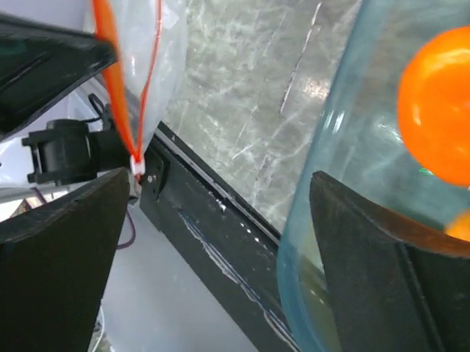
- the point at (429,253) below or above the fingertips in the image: Below.
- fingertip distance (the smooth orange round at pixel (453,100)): 12.7 centimeters.
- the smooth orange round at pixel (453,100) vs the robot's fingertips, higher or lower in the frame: Higher.
